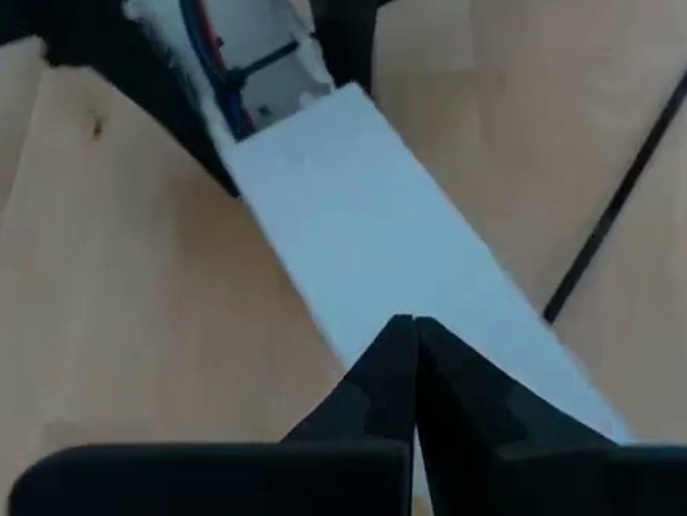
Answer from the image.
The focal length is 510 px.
(1) The spot at 669,129: less than 0.26 m from camera? Return a boolean.
Solution: True
(2) From this vantage point, how far off is the spot at 56,41? Give it in metres. A rough figure will do.
Solution: In camera coordinates, the spot at 56,41 has a depth of 0.15 m.
(3) Tell me if the spot at 305,210 is farther away than the spot at 530,102. Return a boolean.
Solution: False
(4) Need the farther of the spot at 352,133 and the spot at 71,225 from the camera.
Solution: Checking the spot at 352,133 against the spot at 71,225, the farther from the camera turns out to be the spot at 71,225.
(5) i need the depth for the spot at 88,27
Give it in metres. A rough figure will do.
Solution: The spot at 88,27 has a depth from the camera of 0.15 m.
